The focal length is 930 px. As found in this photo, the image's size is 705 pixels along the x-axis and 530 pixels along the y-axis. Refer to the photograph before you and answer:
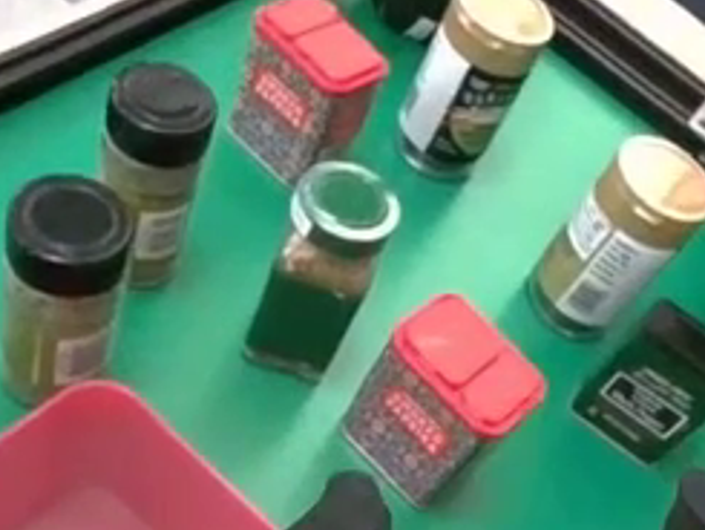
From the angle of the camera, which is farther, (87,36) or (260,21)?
(87,36)

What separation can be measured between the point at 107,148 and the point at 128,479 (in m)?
0.140

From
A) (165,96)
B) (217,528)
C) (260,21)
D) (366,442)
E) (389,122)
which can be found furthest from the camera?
(389,122)

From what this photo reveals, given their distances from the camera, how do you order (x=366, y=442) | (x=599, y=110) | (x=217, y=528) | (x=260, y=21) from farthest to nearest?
(x=599, y=110), (x=260, y=21), (x=366, y=442), (x=217, y=528)

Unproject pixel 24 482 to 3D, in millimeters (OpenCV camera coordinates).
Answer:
(-124, 83, 360)

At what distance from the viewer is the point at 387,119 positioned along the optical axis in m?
0.613

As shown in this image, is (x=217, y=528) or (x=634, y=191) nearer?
(x=217, y=528)

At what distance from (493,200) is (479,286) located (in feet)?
0.249

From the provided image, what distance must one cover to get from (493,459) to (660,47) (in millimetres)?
428

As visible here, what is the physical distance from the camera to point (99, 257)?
0.348 meters

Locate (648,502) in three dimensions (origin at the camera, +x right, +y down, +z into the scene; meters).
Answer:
(0.162, 0.129, 0.487)

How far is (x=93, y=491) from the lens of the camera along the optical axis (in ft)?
1.299

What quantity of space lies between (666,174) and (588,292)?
3.02 inches

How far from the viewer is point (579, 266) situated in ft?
1.670

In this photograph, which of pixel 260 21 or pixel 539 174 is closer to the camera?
pixel 260 21

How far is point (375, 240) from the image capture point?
394 millimetres

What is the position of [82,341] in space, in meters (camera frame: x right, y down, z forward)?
(-0.107, 0.031, 0.382)

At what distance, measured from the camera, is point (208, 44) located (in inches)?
23.86

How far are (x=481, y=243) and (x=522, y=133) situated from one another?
0.118 metres

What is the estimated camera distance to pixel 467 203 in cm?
58.8

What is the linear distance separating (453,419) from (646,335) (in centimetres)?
12.5

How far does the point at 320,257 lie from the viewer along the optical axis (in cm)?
39.9

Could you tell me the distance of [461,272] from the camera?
1.809 feet
